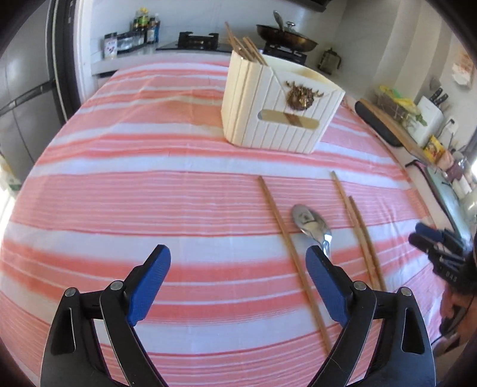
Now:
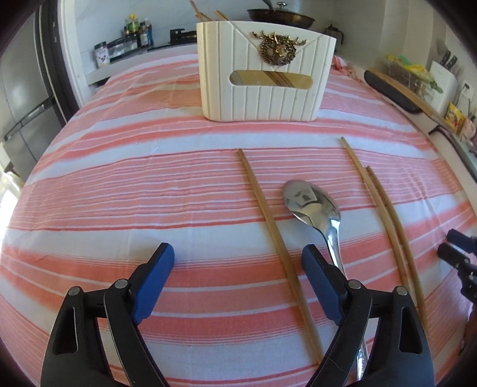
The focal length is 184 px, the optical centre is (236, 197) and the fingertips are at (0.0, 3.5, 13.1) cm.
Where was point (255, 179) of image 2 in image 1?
[273, 201]
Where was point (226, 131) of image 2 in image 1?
[247, 157]
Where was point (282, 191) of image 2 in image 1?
[291, 212]
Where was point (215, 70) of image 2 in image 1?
[248, 107]
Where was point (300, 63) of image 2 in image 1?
[314, 110]
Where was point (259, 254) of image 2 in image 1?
[280, 257]
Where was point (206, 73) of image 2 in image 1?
[239, 106]
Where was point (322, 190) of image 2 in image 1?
[318, 213]
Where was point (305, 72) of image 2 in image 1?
[315, 117]
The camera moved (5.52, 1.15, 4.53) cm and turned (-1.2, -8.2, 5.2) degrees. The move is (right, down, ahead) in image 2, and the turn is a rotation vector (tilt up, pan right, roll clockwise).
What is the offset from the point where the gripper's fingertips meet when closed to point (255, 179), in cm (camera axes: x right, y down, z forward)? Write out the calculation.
Same point in image 1: (273, 201)
Lens distortion: small
Corrected for the turn = (273, 201) rotated by (1.2, 8.2, -5.2) degrees = (301, 192)
Shift in x = 301 - 255 = 46 px
Pixels from centre = 301 - 236 = 65 px
Depth = (focal length * move right - pixels from centre * move ahead) / shift = (184 * 5.52 - 65 * 4.53) / 46 = (1015.68 - 294.45) / 46 = 721.23 / 46 = 15.7 cm
Right of the camera = (x - centre x) * depth / focal length = (255 - 236) * 15.7 / 184 = 1.6 cm
Down from the camera = (y - centre y) * depth / focal length = (179 - 197) * 15.7 / 184 = -1.5 cm
From the fingertips = (right, down, depth) - fingertips = (1.6, -1.5, 15.7) - (0.0, 3.5, 13.1) = (1.6, -5.0, 2.6) cm
If I closed now, would that point be between the fingertips? no
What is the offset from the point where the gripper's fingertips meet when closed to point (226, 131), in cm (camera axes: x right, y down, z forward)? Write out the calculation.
Same point in image 1: (247, 157)
Lens distortion: small
Corrected for the turn = (247, 157) rotated by (1.2, 8.2, -5.2) degrees = (270, 150)
Shift in x = 270 - 226 = 44 px
Pixels from centre = 270 - 236 = 34 px
Depth = (focal length * move right - pixels from centre * move ahead) / shift = (184 * 5.52 - 34 * 4.53) / 44 = (1015.68 - 154.02) / 44 = 861.66 / 44 = 19.6 cm
Right of the camera ~ -1.2 cm
Down from the camera ~ -7.4 cm
From the fingertips = (right, down, depth) - fingertips = (-1.2, -7.4, 19.6) - (0.0, 3.5, 13.1) = (-1.2, -10.9, 6.5) cm
If I closed now, would that point be between the fingertips? no
